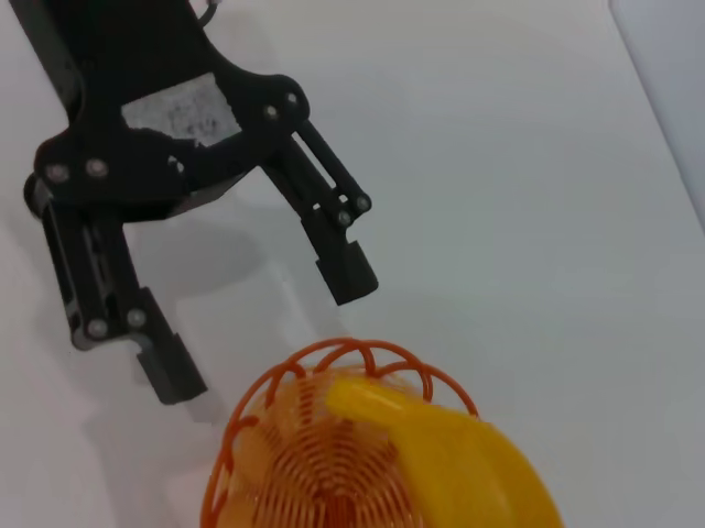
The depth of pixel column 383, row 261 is 340mm.
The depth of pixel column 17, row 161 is 293mm.
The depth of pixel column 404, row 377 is 304mm.
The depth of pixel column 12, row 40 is 325mm.
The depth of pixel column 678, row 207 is 459mm.
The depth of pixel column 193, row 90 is 191mm.
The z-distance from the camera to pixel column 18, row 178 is 289mm.
